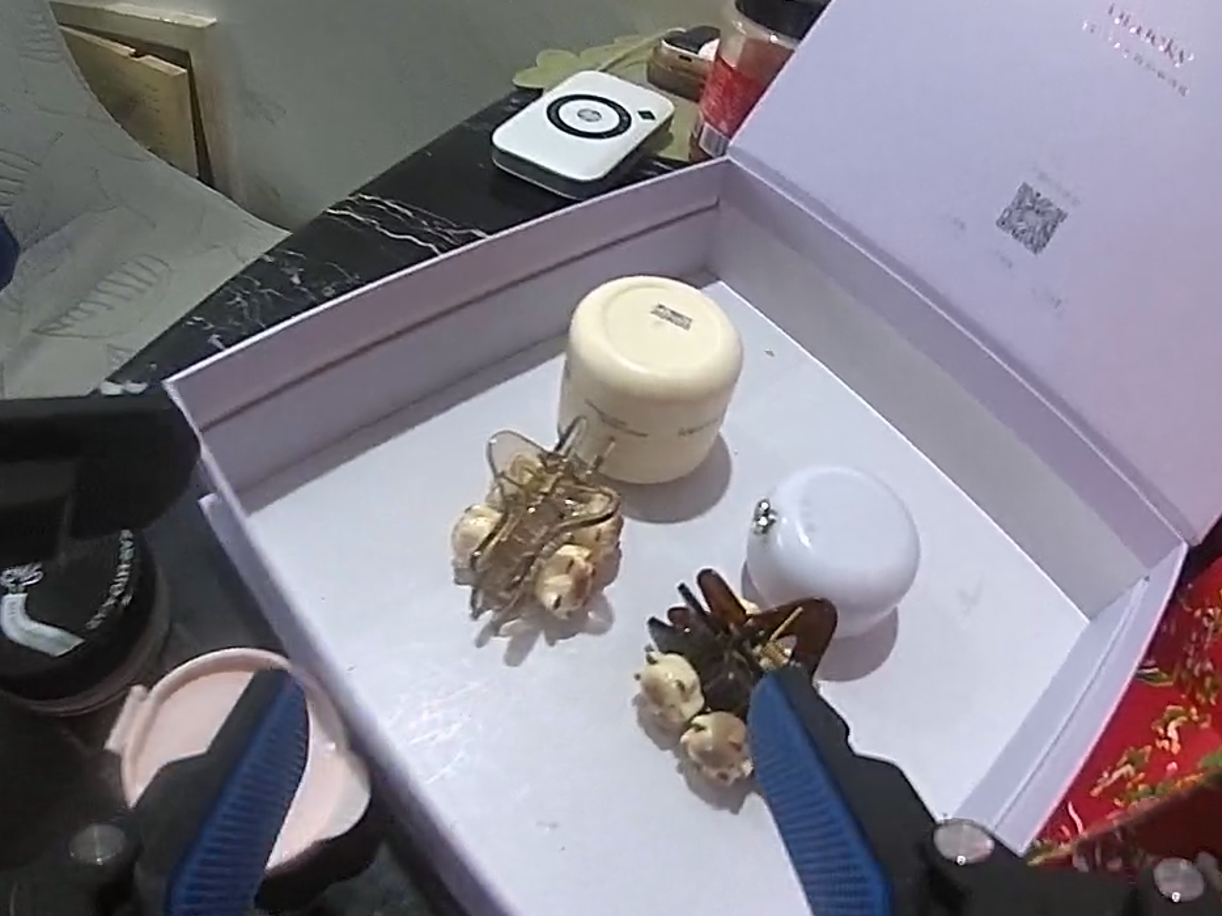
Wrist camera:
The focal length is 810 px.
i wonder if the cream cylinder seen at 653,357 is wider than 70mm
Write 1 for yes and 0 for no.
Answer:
0
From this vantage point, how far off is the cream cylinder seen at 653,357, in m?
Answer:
About 0.224m.
